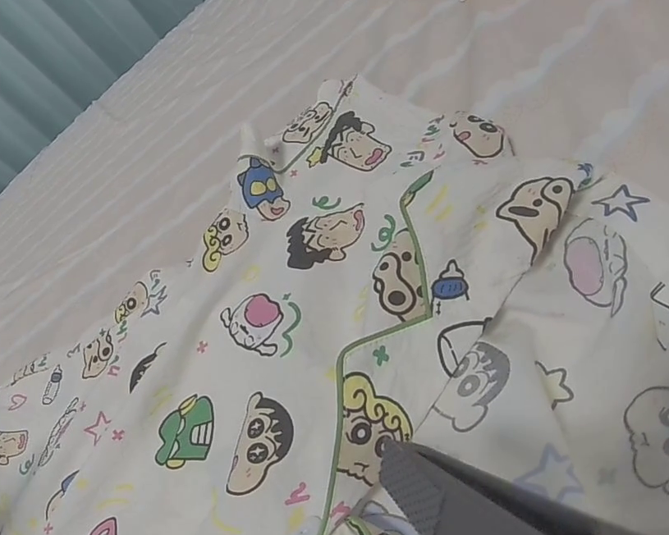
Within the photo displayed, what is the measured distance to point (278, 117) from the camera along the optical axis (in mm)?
416

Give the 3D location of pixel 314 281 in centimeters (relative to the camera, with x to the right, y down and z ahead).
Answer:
(-1.1, 0.8, 25.6)

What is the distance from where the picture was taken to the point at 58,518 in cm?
21.5

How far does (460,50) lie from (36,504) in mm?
486

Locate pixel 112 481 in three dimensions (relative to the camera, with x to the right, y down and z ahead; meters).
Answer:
(-0.129, 0.139, 0.226)

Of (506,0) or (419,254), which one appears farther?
(506,0)

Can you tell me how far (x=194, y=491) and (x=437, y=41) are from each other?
0.38 meters

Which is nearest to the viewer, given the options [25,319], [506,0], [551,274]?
[551,274]

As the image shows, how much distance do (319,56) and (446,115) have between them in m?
0.23

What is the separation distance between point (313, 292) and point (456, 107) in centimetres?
16.7

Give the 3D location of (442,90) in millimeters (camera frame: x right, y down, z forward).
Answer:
(86, -128, 316)

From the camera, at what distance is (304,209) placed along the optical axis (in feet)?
0.98

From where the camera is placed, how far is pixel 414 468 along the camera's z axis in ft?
0.30

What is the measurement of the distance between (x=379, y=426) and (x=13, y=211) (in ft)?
3.27

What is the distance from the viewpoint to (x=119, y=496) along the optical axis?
217 mm

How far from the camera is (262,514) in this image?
0.19 m

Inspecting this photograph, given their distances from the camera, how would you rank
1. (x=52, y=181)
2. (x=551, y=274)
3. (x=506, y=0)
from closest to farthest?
(x=551, y=274)
(x=506, y=0)
(x=52, y=181)

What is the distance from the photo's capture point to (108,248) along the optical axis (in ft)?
1.40

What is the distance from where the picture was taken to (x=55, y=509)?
0.22 metres

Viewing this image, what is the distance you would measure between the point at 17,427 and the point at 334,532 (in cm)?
31.5

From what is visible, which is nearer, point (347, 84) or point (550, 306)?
point (550, 306)

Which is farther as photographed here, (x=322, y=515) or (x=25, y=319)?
(x=25, y=319)

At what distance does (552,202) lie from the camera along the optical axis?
207mm
